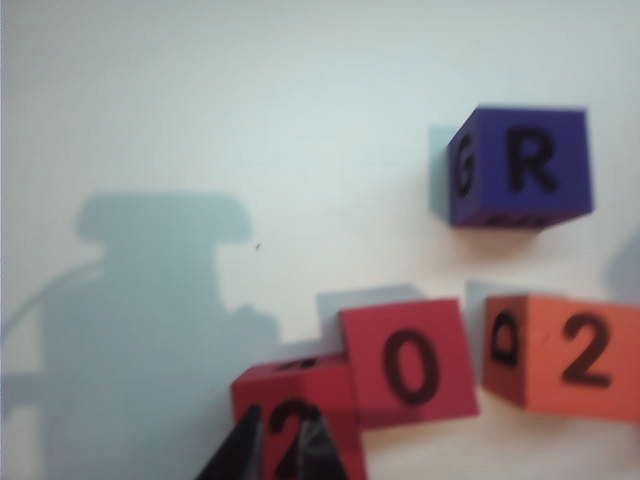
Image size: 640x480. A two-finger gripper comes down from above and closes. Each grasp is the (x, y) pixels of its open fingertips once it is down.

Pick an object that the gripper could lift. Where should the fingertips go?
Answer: [[503, 96], [512, 263]]

